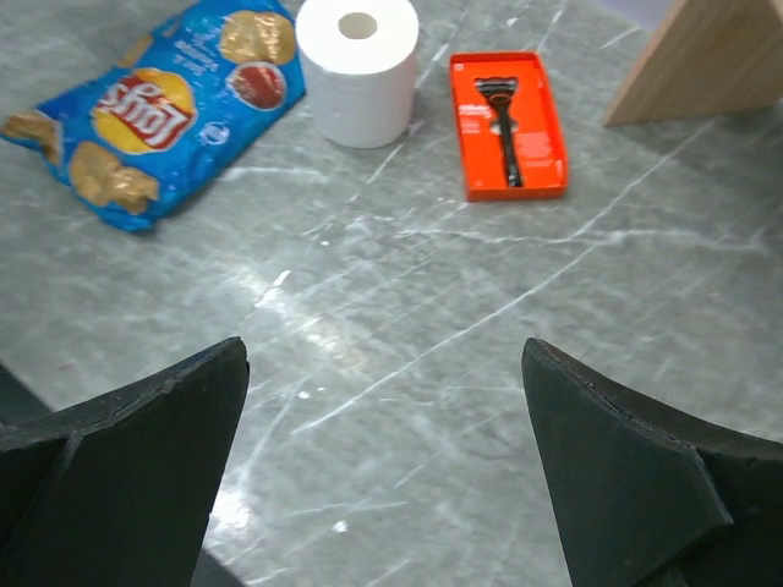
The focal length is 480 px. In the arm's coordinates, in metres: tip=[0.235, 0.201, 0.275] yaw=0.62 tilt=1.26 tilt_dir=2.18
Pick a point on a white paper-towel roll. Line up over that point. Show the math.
White paper-towel roll: at (357, 43)
Where the gripper would land: (393, 433)
Error right in the picture ≈ -0.031 m
Error up in the picture ≈ 0.312 m
Picture right, in the arm's axes = (cos(yaw), sin(yaw)) = (cos(0.62), sin(0.62)) = (0.814, 0.581)
Picture up, in the arm's axes = (-sin(yaw), cos(yaw)) = (-0.581, 0.814)
Move = error right × picture right + error up × picture up = -0.031 × (0.814, 0.581) + 0.312 × (-0.581, 0.814) = (-0.207, 0.236) m
Target = tip + move = (0.235, 0.201) + (-0.207, 0.236) = (0.028, 0.437) m
Distance to move = √((-0.207)² + 0.236²) = 0.314 m
Lined up before the move (within 0.02 m)? 0.314 ≥ 0.02, so no
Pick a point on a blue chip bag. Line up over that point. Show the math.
Blue chip bag: at (140, 135)
Where the gripper would land: (393, 433)
Error right in the picture ≈ -0.245 m
Error up in the picture ≈ 0.272 m
Picture right, in the arm's axes = (cos(yaw), sin(yaw)) = (cos(0.62), sin(0.62)) = (0.814, 0.581)
Picture up, in the arm's axes = (-sin(yaw), cos(yaw)) = (-0.581, 0.814)
Move = error right × picture right + error up × picture up = -0.245 × (0.814, 0.581) + 0.272 × (-0.581, 0.814) = (-0.357, 0.079) m
Target = tip + move = (0.235, 0.201) + (-0.357, 0.079) = (-0.122, 0.280) m
Distance to move = √((-0.357)² + 0.079²) = 0.366 m
Lined up before the move (within 0.02 m)? 0.366 ≥ 0.02, so no
